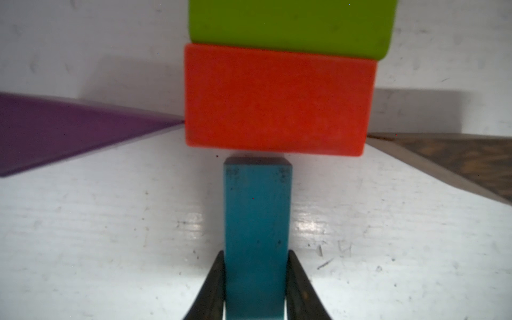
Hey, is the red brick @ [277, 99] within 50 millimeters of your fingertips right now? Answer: No.
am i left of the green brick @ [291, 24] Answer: Yes.
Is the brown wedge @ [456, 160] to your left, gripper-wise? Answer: No.
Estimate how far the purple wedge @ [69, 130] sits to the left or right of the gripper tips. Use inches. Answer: Maybe 2.3 inches left.
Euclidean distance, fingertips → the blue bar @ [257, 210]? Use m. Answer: 0.034 meters away.
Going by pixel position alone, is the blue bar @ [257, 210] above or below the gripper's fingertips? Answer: The blue bar @ [257, 210] appears above the gripper's fingertips in the shot.
